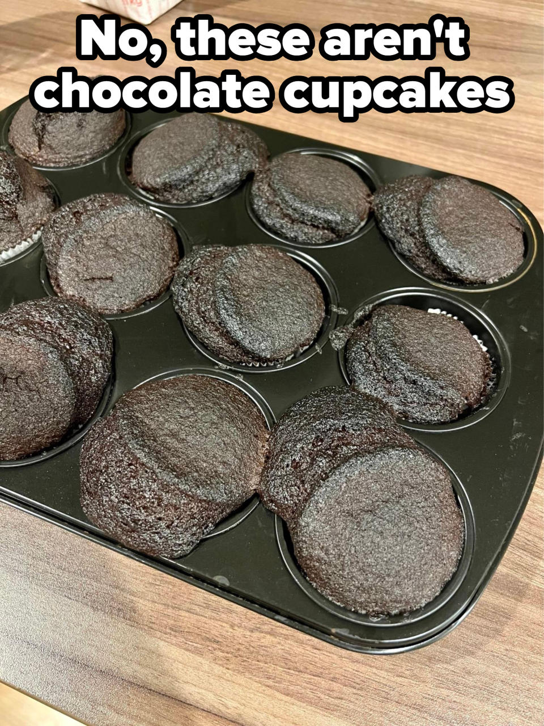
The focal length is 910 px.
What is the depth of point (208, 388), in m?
0.360
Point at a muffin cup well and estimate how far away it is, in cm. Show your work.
Location: (398, 617)
Endpoints: (301, 589), (474, 545)
Span in the image = √((474 − 301)² + (589 − 545)²) = 179 px
Actual span ≈ 6.5 cm
Distance from the camera = focal length × actual span / span in the image = 910 × 6.5 / 179 = 33.0 cm
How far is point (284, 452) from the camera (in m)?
0.347
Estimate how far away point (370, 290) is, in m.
0.394
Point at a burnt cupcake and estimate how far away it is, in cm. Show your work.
Location: (172, 463)
Endpoints: (93, 523), (250, 400)
Span in the image = √((250 − 93)² + (523 − 400)²) = 199 px
Actual span ≈ 7.5 cm
Distance from the camera = focal length × actual span / span in the image = 910 × 7.5 / 199 = 34.3 cm
